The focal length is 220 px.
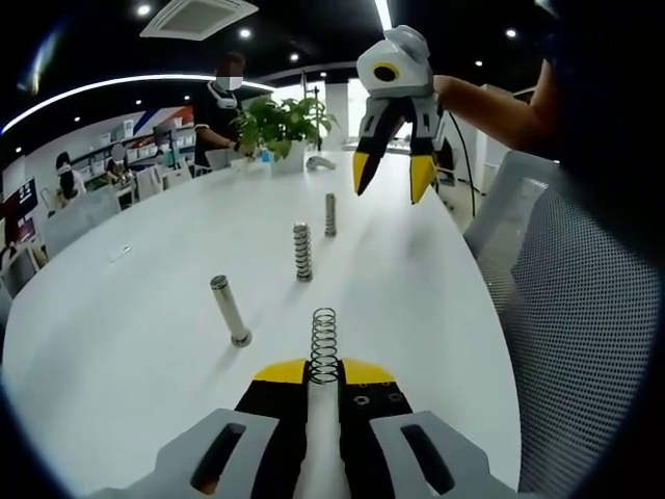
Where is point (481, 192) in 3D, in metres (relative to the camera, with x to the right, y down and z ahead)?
(3.007, -1.259, 3.409)

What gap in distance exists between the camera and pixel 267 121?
2.146 feet

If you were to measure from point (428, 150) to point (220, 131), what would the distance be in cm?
145.0

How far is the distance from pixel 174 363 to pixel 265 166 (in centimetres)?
107.7

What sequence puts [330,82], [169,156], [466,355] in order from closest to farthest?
1. [466,355]
2. [169,156]
3. [330,82]

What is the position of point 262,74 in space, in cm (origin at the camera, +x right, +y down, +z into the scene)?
(-153.9, -426.2, 362.6)

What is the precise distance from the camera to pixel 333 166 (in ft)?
2.746

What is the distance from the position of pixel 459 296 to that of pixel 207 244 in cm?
33.4

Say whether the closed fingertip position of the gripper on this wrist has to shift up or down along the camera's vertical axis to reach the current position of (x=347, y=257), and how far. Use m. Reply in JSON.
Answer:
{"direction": "up", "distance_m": 0.058}

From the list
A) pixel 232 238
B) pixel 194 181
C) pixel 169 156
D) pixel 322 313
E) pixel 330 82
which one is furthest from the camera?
pixel 330 82

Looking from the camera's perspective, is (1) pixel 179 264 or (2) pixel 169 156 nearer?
(1) pixel 179 264

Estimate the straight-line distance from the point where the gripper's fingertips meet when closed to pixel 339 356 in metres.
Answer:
0.028

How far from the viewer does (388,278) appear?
21.7 centimetres

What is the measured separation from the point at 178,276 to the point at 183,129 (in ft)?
17.386

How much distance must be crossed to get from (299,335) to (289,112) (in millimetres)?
764

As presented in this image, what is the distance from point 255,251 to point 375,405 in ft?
0.803

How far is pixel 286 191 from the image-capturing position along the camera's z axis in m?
0.531

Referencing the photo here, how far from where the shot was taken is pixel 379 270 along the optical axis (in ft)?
0.748

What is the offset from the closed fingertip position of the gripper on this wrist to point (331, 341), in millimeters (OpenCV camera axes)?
(-1, 3, 37)

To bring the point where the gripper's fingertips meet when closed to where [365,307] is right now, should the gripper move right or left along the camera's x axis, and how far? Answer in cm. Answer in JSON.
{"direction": "right", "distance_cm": 2.8}

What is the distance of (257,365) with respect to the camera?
0.133 metres

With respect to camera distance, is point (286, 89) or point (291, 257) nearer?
point (291, 257)

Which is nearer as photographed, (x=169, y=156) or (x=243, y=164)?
(x=243, y=164)

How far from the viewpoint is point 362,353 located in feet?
0.466

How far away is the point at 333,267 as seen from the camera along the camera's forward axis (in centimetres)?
23.6

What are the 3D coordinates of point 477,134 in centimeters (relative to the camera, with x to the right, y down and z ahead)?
(313.5, -257.2, 328.4)

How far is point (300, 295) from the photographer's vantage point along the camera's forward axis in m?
0.198
